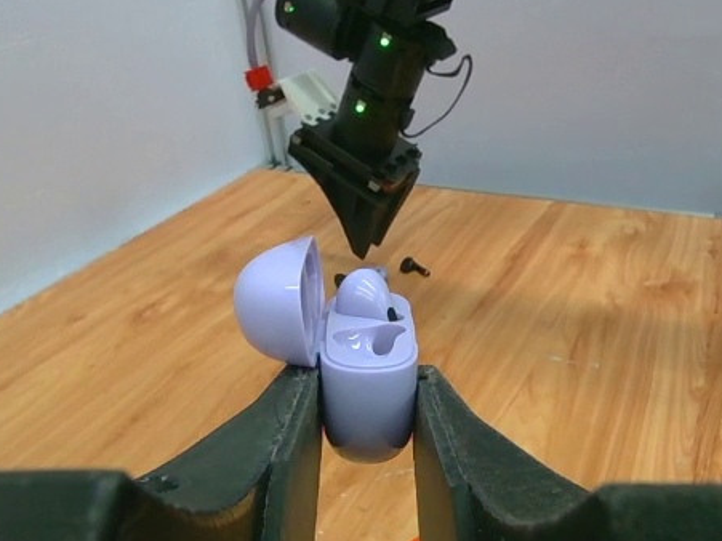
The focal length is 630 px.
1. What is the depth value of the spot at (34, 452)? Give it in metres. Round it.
Estimated at 0.45 m.
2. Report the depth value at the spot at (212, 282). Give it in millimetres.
Roughly 651 mm.
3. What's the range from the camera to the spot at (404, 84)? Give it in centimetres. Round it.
Roughly 49 cm.
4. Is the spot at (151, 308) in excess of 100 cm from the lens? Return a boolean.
False
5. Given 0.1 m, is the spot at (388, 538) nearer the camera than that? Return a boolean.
False
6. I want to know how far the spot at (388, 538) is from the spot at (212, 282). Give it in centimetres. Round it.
That's roughly 37 cm.
